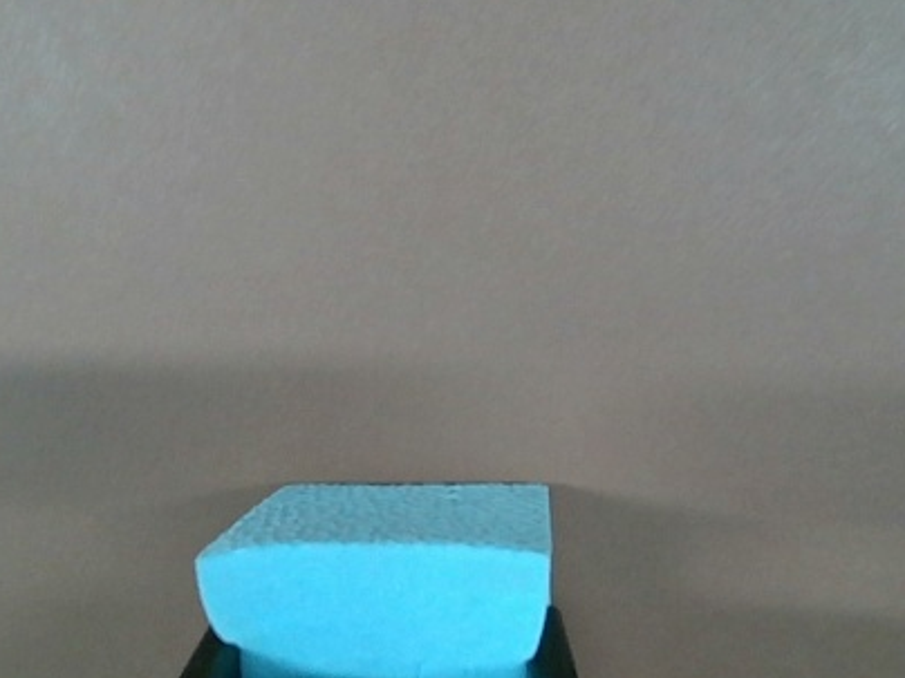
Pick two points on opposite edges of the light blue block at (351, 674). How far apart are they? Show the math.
True size ≈ 4.5 cm
Edge pixels: (243, 674), (525, 674)
Apparent size = 525 − 243 = 282 px
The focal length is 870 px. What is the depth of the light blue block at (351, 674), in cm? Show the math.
Depth = focal length × true size ÷ apparent size = 870 × 4.5 ÷ 282 = 13.9 cm
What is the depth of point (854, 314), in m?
0.183
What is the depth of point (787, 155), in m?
0.179
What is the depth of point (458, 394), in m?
0.192
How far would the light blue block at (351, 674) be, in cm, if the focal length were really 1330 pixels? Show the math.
Depth = focal length × true size ÷ apparent size = 1330 × 4.5 ÷ 282 = 21.2 cm
